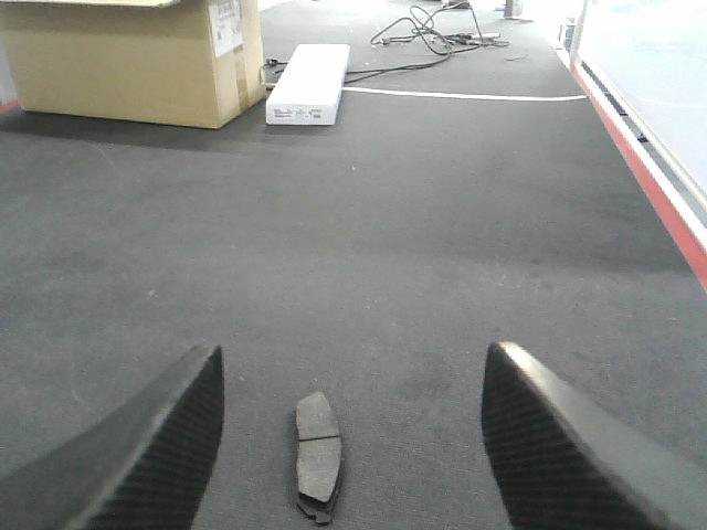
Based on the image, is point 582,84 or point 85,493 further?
point 582,84

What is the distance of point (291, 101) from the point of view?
1.098 metres

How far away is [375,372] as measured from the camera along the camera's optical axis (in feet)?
1.645

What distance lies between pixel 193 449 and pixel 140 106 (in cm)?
111.8

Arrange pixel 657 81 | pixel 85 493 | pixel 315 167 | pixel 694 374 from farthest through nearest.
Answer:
1. pixel 657 81
2. pixel 315 167
3. pixel 694 374
4. pixel 85 493

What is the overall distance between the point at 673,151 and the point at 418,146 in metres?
0.416

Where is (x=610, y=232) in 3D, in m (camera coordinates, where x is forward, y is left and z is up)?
(0.727, -0.342, 0.020)

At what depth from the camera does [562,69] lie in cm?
150.8

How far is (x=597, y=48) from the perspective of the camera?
1.468m

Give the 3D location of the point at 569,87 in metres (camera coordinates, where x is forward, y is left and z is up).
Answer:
(1.344, -0.531, 0.391)

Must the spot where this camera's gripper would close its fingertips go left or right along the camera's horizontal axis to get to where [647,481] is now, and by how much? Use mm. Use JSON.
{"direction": "right", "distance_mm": 37}

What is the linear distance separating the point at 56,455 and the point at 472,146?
99.2 cm

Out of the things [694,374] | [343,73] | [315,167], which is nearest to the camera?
[694,374]

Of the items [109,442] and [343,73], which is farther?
[343,73]

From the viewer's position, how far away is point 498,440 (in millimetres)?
110

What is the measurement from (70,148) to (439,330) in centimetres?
78.9

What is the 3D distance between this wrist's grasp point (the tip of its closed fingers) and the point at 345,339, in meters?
0.425

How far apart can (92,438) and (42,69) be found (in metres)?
1.241

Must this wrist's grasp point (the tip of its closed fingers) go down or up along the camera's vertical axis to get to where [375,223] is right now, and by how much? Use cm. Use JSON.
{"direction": "up", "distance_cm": 6.3}

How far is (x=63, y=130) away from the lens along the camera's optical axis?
3.540 ft

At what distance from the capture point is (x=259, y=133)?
1.072 m

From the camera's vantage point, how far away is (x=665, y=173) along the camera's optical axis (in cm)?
92.6

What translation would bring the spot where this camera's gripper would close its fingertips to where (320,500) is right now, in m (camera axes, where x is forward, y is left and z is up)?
(0.259, 0.022, -0.145)

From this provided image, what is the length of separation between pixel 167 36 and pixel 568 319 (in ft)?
2.775

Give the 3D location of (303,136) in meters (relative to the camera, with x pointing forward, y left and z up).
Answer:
(1.053, 0.094, 0.214)

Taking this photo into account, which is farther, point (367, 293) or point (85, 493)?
point (367, 293)

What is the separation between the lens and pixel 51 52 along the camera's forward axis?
3.541ft
